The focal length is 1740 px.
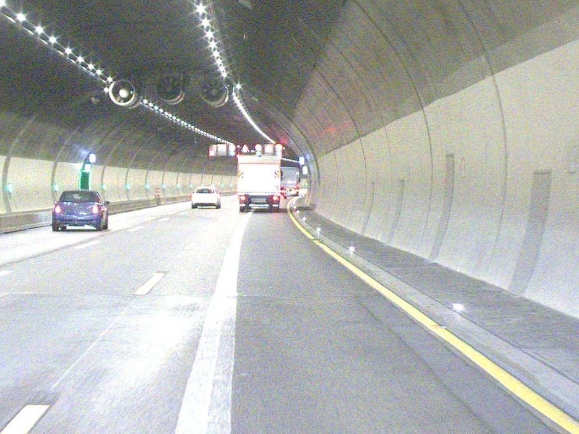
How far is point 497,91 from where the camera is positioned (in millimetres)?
26345

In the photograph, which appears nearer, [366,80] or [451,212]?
[451,212]

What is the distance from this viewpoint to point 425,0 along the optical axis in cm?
2902

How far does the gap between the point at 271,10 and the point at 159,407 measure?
3802cm

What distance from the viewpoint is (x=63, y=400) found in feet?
39.7

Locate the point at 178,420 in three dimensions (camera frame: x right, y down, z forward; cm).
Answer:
(-72, 131, 1123)

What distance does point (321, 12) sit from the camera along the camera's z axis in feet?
142

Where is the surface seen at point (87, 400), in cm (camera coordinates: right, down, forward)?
(-143, 129, 1222)

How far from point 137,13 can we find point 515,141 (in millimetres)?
43045

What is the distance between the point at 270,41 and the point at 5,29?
9591 mm

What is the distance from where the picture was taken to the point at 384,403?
12288mm

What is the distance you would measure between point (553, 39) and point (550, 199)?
2.51 metres

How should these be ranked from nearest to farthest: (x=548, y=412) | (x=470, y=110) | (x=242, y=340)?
1. (x=548, y=412)
2. (x=242, y=340)
3. (x=470, y=110)

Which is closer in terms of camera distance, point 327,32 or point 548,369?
point 548,369

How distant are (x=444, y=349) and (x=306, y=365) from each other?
1.88 meters

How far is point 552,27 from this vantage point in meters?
20.6

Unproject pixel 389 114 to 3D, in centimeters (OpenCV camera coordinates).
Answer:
(268, -272, 4634)

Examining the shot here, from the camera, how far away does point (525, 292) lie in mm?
22402

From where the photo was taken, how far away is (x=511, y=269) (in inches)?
955

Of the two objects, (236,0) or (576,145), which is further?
(236,0)

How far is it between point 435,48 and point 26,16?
31.5 meters

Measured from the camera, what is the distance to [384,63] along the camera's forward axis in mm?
40395

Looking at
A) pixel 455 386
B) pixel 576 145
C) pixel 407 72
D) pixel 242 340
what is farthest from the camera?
pixel 407 72
